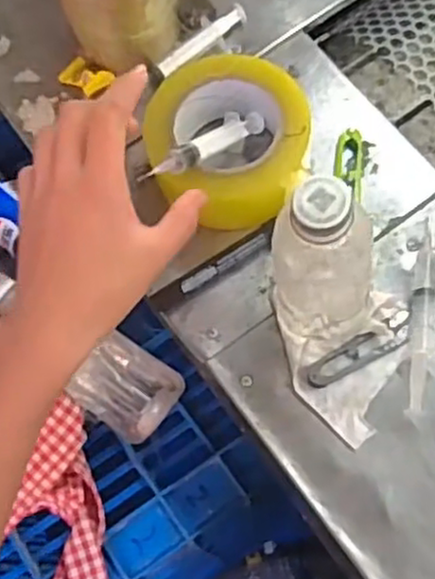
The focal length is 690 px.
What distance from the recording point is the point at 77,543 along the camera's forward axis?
54.2 centimetres

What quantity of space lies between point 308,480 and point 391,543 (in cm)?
6.8

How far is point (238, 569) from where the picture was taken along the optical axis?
111.9cm

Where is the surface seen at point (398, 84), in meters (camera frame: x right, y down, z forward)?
(0.161, -0.180, 0.627)

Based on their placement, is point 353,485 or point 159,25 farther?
point 159,25

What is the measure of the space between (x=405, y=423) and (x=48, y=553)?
319 mm

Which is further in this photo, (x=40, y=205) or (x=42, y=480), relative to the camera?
(x=42, y=480)

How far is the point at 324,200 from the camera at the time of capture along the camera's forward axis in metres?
0.343

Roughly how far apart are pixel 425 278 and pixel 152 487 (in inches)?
11.10

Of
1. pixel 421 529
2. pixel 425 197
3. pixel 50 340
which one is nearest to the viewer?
pixel 50 340

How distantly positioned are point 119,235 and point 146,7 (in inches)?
8.69

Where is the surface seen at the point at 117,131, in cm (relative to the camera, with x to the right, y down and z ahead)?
(-5.6, -8.8, 40.4)

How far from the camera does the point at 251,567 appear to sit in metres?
1.112

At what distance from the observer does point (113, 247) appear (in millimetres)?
403

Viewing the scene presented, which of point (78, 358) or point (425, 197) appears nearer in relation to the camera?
point (78, 358)

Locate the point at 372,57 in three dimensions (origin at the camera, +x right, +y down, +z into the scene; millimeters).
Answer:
(139, -208, 640)

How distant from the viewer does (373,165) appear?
0.552 meters

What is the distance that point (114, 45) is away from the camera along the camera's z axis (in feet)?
1.870

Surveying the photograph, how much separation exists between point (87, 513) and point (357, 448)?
0.232 m

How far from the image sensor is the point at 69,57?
0.619m

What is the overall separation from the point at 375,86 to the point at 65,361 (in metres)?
0.395

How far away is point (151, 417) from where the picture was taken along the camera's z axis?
0.553 metres

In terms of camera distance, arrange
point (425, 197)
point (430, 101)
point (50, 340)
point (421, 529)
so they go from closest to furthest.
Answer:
point (50, 340) < point (421, 529) < point (425, 197) < point (430, 101)
